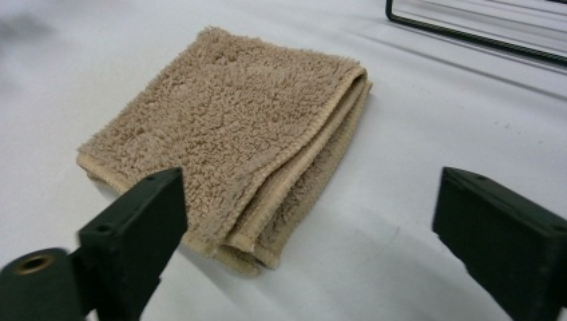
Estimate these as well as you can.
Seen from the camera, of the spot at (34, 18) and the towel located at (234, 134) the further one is the spot at (34, 18).
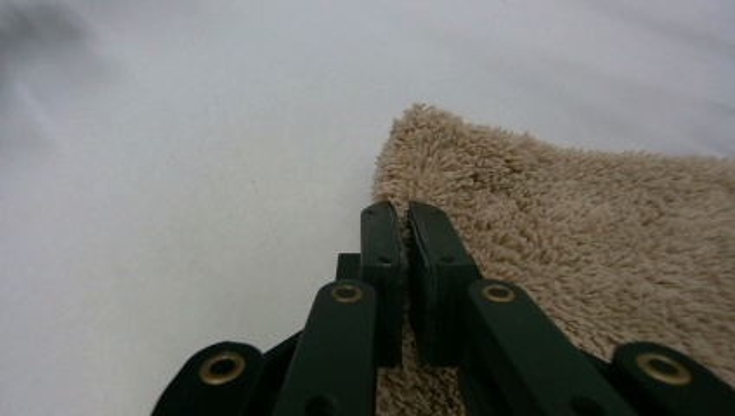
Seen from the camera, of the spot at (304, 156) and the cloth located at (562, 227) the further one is the spot at (304, 156).
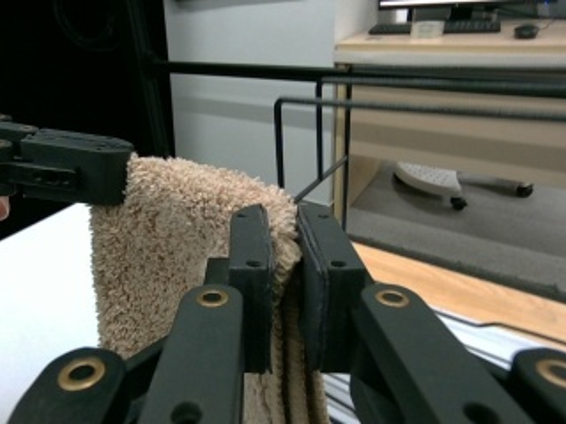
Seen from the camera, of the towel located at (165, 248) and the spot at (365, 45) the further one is the spot at (365, 45).
